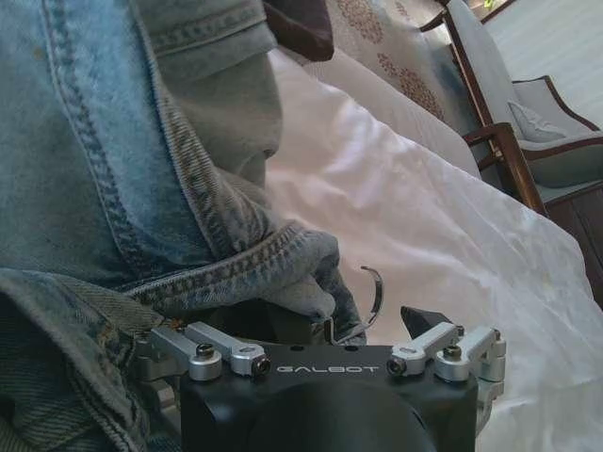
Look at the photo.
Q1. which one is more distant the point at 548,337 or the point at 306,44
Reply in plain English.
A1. I'd go with the point at 548,337.

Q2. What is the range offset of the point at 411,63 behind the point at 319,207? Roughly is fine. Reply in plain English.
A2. Looks like 2425 mm.

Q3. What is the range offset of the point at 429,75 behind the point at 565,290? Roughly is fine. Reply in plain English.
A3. Something like 2072 mm.

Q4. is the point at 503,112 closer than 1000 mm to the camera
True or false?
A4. false

